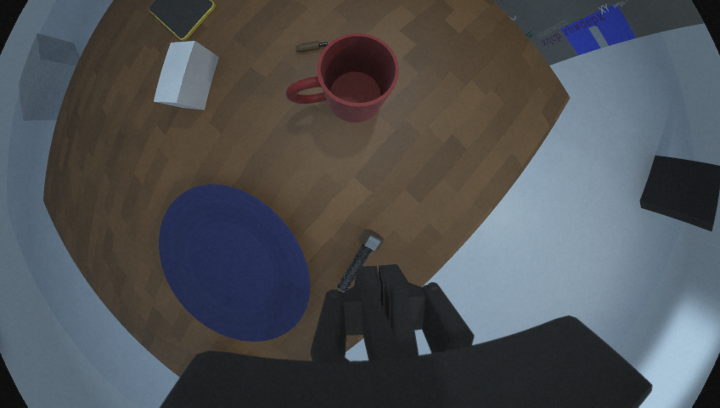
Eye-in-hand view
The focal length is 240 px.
Measured against the claw, the plate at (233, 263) lies left.
The horizontal and vertical correction to target the block is 206 mm left and 174 mm up.
The planar move that aligns the end effector with the mug is 16 mm left and 166 mm up.
